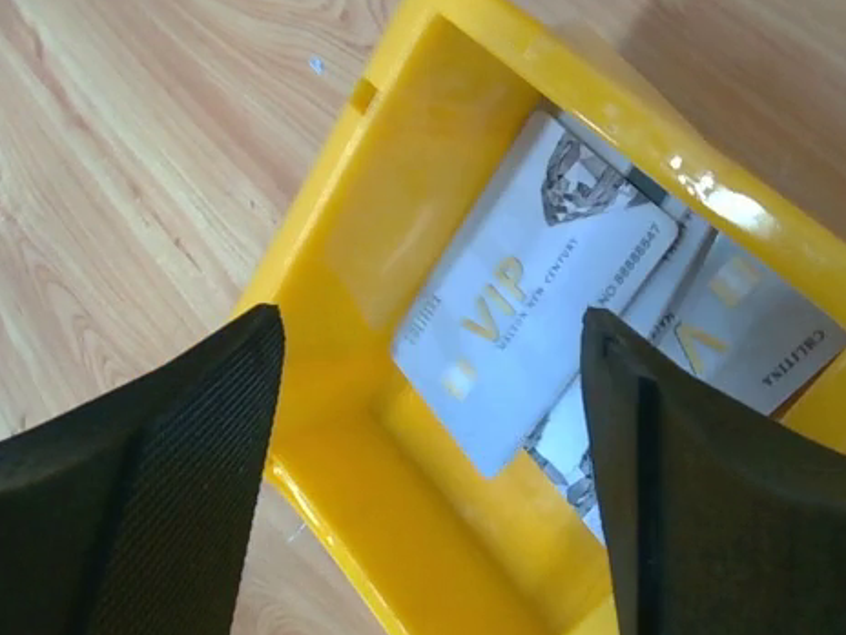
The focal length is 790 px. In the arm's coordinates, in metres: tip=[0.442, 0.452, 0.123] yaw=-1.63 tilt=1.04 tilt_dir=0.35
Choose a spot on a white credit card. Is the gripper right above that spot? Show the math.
White credit card: pixel (558, 245)
Going straight down, the gripper lands at: (620, 304)
Gap right in the picture ≈ -0.006 m
Gap up in the picture ≈ 0.017 m
Picture right, in the arm's axes = (cos(yaw), sin(yaw)) = (cos(-1.63), sin(-1.63)) = (-0.059, -0.998)
Picture up, in the arm's axes = (-sin(yaw), cos(yaw)) = (0.998, -0.059)
Move = gap right × picture right + gap up × picture up = -0.006 × (-0.059, -0.998) + 0.017 × (0.998, -0.059) = (0.017, 0.005) m
New position = tip + move = (0.442, 0.452) + (0.017, 0.005) = (0.459, 0.457) m
Distance to move = √(0.017² + 0.005²) = 0.018 m
Lined up (within 0.02 m)? 0.018 < 0.02, so yes
